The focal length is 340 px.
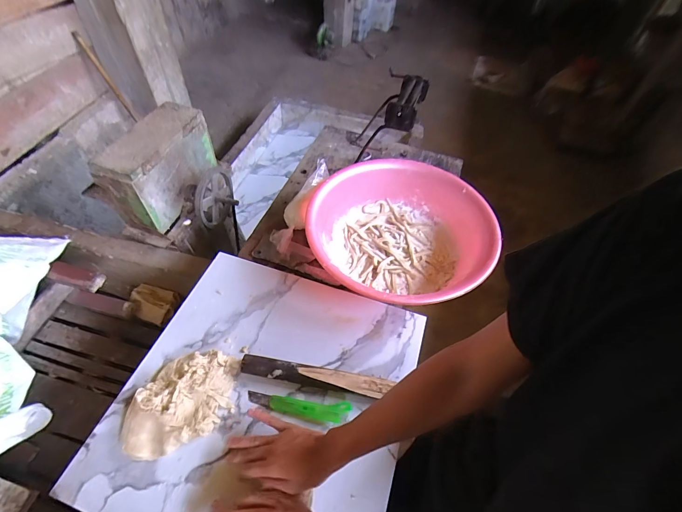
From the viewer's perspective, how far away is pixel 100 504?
20.13 inches

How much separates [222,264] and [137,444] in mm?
369

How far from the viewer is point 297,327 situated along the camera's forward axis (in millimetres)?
700

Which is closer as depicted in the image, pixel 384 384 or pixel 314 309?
pixel 384 384

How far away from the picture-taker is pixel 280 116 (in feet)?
8.158

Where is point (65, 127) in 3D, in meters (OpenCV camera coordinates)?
(-1.253, -0.583, 1.529)

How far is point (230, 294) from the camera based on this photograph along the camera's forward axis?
0.732 meters

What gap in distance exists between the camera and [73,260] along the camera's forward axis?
3.663 feet

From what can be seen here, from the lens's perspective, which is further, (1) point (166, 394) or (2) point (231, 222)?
(2) point (231, 222)

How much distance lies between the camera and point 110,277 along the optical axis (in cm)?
120.4

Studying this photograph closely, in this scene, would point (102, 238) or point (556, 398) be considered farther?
point (102, 238)

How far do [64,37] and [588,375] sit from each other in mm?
2052

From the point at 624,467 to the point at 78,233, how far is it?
1378 millimetres

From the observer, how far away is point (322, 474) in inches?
18.90

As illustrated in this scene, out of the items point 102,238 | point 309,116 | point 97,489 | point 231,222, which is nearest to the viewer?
point 97,489

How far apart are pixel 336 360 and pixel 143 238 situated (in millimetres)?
777

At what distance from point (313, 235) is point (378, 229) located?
0.735ft

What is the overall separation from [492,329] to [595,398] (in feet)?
0.443

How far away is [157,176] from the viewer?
95.9cm

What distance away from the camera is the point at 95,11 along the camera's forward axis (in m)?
1.403

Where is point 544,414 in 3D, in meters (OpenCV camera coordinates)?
(0.176, 0.137, 0.291)

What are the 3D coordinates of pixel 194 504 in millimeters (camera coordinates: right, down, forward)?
(-225, 379, 514)

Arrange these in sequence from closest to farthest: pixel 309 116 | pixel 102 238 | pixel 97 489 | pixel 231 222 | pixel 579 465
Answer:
pixel 579 465, pixel 97 489, pixel 102 238, pixel 231 222, pixel 309 116
